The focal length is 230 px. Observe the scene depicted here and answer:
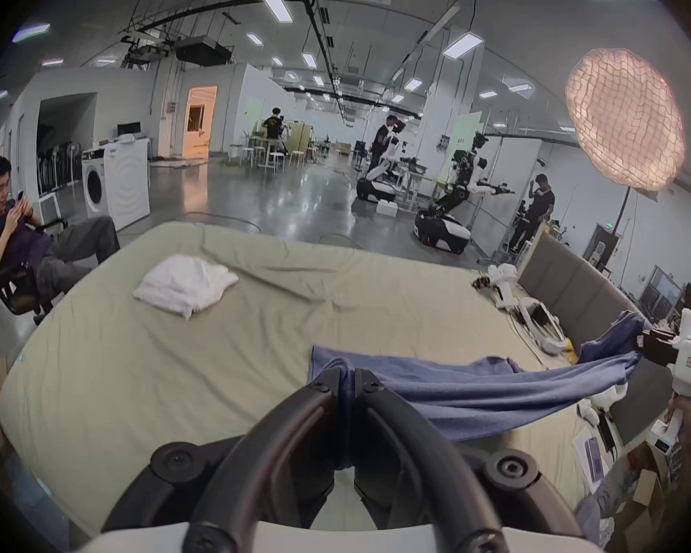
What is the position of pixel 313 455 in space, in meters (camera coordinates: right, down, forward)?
(-0.012, 0.066, 0.068)

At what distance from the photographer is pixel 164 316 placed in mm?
463

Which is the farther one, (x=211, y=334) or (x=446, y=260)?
(x=446, y=260)

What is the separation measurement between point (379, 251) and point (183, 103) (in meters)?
7.11

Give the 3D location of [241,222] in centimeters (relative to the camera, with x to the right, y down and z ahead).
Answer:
(-105.7, -54.9, 215.2)

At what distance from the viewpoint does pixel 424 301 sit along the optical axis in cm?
78.3

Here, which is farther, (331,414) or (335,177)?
(335,177)

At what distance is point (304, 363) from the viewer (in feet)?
1.54

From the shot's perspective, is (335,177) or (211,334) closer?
(211,334)

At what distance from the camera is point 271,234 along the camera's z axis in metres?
2.06

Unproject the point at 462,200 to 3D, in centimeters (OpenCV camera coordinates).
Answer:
(141.3, -92.5, 246.2)

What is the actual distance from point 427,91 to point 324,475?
7455mm

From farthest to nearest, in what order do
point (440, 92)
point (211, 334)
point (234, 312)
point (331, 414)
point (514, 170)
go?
point (440, 92), point (514, 170), point (234, 312), point (211, 334), point (331, 414)

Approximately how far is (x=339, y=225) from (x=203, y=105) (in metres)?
6.34

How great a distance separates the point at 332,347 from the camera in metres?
0.53

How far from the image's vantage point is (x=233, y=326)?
507mm

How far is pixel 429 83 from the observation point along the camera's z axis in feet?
15.16

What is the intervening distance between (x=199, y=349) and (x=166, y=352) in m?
0.08

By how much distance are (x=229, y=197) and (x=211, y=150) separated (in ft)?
14.31

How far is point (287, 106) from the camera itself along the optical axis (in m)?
5.43

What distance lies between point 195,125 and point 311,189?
198.77 inches

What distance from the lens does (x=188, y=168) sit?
4.07 metres

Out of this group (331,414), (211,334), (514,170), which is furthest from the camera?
(514,170)
